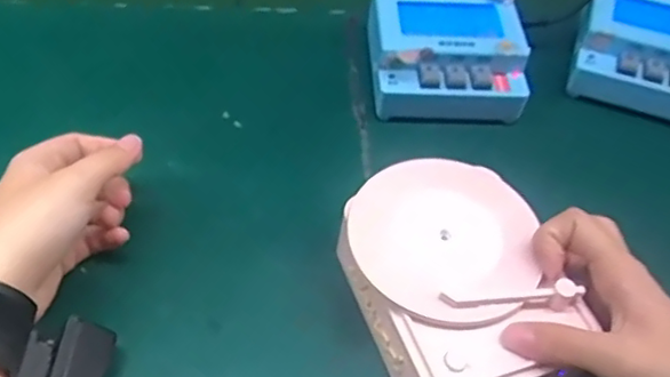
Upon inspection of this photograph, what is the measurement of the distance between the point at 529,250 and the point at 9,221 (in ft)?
0.83

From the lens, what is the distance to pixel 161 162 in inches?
17.06

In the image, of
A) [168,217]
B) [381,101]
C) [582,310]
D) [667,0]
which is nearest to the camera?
[582,310]

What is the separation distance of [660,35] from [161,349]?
0.39 metres

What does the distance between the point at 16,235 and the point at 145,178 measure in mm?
130

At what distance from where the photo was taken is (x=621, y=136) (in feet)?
1.62

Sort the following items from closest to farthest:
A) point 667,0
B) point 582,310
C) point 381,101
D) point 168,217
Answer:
1. point 582,310
2. point 168,217
3. point 381,101
4. point 667,0

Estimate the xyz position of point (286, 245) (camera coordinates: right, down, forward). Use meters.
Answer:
(-0.029, 0.034, 0.402)

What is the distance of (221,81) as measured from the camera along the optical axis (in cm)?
47.3

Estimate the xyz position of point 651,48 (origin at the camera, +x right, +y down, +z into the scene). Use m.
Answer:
(0.217, -0.096, 0.474)

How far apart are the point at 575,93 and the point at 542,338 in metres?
0.24

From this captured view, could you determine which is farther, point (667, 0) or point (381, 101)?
point (667, 0)

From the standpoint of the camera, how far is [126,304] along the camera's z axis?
0.36 meters

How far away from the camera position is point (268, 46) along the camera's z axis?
50.6 centimetres

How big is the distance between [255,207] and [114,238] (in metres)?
0.09

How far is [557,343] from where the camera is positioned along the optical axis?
12.11 inches

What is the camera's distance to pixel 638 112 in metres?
0.49

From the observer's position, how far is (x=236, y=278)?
1.256ft

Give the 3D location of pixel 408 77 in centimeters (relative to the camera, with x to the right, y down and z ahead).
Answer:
(4.9, -7.5, 45.3)

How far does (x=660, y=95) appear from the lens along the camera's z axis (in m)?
0.48

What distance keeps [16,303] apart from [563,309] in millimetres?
260

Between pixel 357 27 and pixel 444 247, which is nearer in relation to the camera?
pixel 444 247

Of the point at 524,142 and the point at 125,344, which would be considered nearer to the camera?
the point at 125,344
